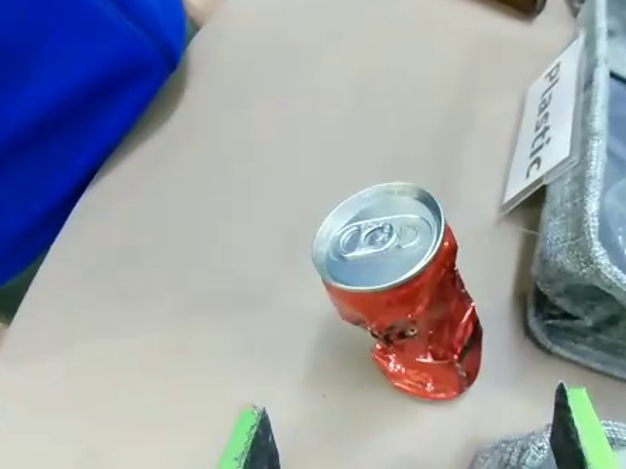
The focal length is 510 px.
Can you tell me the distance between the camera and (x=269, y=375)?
0.28 metres

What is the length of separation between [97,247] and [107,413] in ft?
0.38

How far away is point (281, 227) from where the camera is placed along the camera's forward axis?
32.7cm

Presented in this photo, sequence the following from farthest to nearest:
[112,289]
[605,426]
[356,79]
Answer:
[356,79], [112,289], [605,426]

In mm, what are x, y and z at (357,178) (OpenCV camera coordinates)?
(29, -38, 339)

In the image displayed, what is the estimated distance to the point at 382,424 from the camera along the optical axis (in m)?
0.26

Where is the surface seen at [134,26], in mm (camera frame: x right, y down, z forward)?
(-131, -156, 342)

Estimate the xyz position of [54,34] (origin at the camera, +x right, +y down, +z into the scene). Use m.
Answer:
(-0.171, -0.136, 0.293)

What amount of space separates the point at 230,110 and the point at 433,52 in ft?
0.56

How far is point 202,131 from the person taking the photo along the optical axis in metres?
0.38

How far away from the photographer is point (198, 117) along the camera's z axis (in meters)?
0.38

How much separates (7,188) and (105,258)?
0.09 metres

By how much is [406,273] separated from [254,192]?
0.19m

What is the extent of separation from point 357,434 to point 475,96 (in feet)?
0.85

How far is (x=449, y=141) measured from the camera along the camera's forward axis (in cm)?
34.8

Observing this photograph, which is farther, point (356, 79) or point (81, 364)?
point (356, 79)

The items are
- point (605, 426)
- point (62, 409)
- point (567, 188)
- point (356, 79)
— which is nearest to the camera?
point (605, 426)

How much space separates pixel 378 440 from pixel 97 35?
12.44 inches

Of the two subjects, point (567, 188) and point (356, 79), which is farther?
point (356, 79)

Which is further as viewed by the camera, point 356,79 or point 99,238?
point 356,79

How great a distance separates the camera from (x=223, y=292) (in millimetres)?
308

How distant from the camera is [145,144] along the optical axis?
37.6 centimetres

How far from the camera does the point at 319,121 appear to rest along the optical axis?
1.204ft
